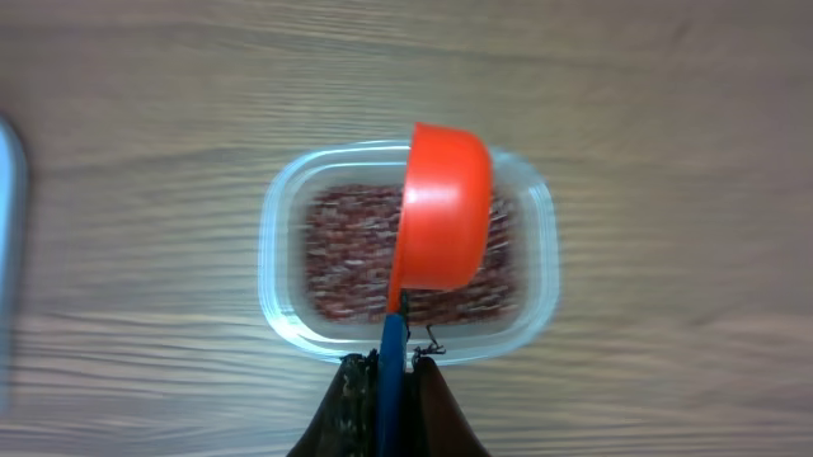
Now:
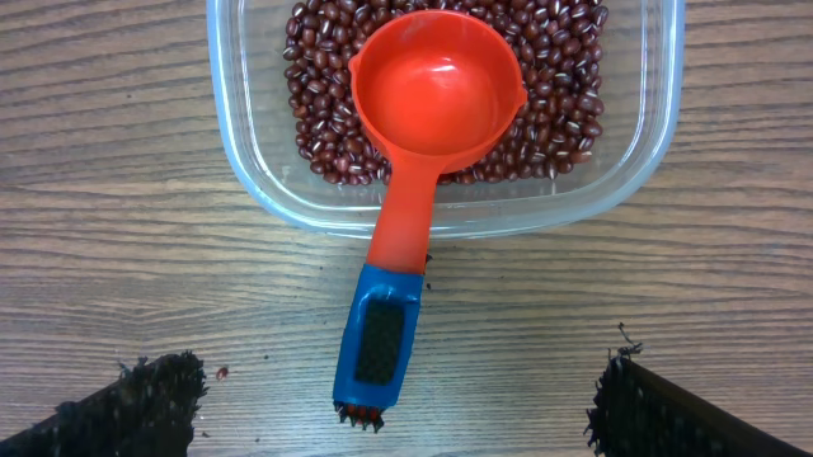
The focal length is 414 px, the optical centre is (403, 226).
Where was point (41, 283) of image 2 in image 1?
[54, 400]
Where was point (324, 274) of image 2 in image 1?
[308, 398]
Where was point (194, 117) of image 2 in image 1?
[220, 265]
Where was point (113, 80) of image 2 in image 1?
[164, 236]
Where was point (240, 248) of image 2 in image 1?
[240, 372]
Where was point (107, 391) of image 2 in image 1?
on the gripper
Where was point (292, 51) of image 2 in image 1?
[307, 227]
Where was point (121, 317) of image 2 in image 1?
[119, 435]
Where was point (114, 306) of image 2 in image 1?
[116, 423]
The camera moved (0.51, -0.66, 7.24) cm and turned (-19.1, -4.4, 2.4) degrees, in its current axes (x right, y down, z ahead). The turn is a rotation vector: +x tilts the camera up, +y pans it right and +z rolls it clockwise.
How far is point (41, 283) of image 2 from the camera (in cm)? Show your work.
In image 1: (54, 400)
Lens distortion: small
With the camera's turn undone = (54, 400) rotated by (19.1, 4.4, -2.4) degrees = (133, 259)
Disparity in x = 133 - 41 = 92 px
Pixels from centre = 133 - 403 = -270 px
Depth = (focal length × move right - pixels from centre × move ahead) / disparity = (414 × 0.51 - (-270) × 7.24) / 92 = (211.14 - (-1954.8)) / 92 = 2165.94 / 92 = 23.5 cm
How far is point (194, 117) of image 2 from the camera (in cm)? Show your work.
In image 1: (220, 265)
Lens distortion: small
With the camera's turn undone = (220, 265) rotated by (19.1, 4.4, -2.4) degrees = (252, 133)
Disparity in x = 252 - 194 = 58 px
Pixels from centre = 252 - 403 = -151 px
Depth = (focal length × move right - pixels from centre × move ahead) / disparity = (414 × 0.51 - (-151) × 7.24) / 58 = (211.14 - (-1093.24)) / 58 = 1304.38 / 58 = 22.5 cm
